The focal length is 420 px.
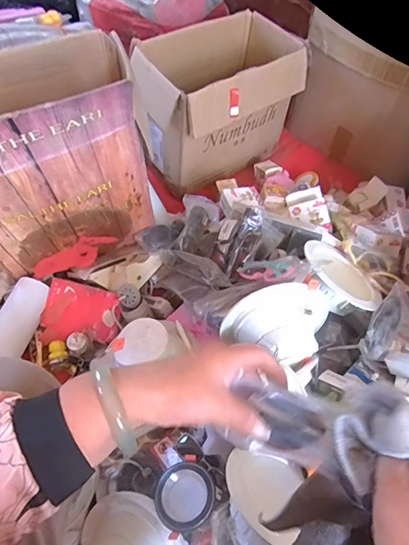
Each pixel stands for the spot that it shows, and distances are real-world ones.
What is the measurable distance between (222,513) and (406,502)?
1.395 ft

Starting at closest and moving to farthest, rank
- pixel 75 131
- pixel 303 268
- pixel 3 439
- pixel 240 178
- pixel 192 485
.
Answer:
1. pixel 3 439
2. pixel 75 131
3. pixel 192 485
4. pixel 303 268
5. pixel 240 178

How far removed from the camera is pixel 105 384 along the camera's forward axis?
312mm

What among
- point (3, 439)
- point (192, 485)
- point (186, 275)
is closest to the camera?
point (3, 439)

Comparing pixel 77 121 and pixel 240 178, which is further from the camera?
pixel 240 178

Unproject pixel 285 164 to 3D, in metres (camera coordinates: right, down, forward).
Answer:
(0.243, -0.325, 1.266)

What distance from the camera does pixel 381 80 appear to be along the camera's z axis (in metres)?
0.981

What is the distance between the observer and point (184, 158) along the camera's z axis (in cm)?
99.4

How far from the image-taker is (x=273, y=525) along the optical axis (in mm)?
420

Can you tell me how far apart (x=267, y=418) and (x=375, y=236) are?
0.680 m

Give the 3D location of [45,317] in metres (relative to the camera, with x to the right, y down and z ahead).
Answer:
(-0.320, 0.091, 0.844)

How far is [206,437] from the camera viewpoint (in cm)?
69.5

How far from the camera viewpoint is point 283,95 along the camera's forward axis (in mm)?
1050

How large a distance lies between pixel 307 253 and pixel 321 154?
595 millimetres

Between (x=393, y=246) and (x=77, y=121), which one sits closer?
(x=77, y=121)

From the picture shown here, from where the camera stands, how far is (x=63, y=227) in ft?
2.445

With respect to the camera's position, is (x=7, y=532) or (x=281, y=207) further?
(x=281, y=207)

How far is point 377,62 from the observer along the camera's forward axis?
948 mm

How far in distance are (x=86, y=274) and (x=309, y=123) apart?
0.783m

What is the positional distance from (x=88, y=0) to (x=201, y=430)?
1.179 metres

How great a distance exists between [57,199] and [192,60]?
2.030ft

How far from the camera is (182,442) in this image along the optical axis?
696mm

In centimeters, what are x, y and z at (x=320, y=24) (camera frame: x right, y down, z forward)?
(27.4, -58.6, 99.2)
